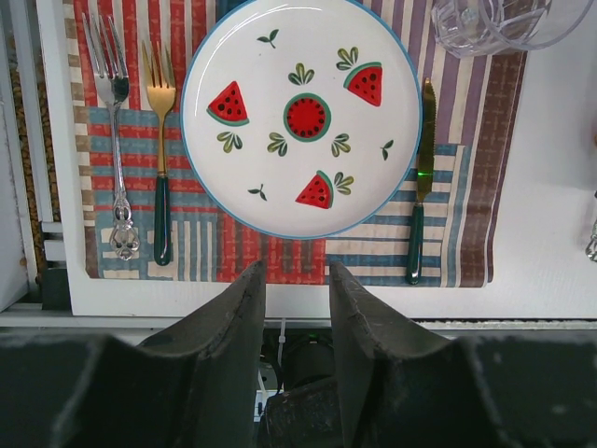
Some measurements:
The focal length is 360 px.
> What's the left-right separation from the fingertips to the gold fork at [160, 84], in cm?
left 11.6
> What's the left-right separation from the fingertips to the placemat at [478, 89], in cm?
right 16.9
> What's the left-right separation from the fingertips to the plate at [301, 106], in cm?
right 0.4
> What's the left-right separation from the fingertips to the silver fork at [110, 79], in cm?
left 15.7
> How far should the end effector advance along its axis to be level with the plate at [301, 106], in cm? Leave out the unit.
20.3
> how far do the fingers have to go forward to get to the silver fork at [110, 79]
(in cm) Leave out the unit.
20.6
